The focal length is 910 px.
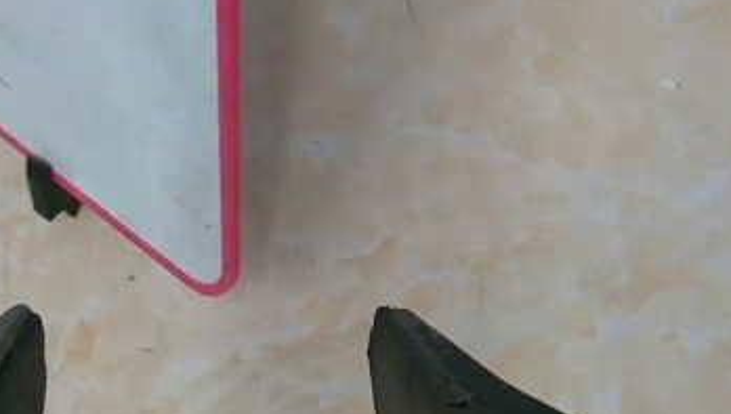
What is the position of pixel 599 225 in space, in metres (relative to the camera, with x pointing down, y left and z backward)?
(0.007, -0.085, -0.353)

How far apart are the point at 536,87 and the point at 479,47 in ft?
0.098

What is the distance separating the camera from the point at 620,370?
1.108ft

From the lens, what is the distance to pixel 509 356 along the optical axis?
34.9 centimetres

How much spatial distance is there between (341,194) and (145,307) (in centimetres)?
10.1

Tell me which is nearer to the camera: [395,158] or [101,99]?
[101,99]

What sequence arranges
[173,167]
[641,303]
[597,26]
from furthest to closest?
[597,26] > [641,303] > [173,167]

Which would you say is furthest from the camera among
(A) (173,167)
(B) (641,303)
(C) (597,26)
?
(C) (597,26)

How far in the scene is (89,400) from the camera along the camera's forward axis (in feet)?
1.288

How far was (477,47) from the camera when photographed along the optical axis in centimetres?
38.6

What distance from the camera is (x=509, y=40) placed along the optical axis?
15.07 inches

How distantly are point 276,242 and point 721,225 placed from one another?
6.69 inches

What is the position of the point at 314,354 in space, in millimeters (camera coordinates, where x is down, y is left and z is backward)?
(59, 22, -370)

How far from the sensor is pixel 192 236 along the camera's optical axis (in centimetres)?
33.8

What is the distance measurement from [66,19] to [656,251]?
230 millimetres

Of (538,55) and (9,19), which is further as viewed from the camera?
(538,55)

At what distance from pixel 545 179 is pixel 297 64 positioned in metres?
0.122

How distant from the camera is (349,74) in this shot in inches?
15.73

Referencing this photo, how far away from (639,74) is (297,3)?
152mm

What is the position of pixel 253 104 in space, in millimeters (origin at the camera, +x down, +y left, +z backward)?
(-47, 52, -409)

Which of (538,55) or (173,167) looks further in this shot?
(538,55)

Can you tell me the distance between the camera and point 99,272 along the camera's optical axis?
40.8 cm

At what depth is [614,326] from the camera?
34.3cm
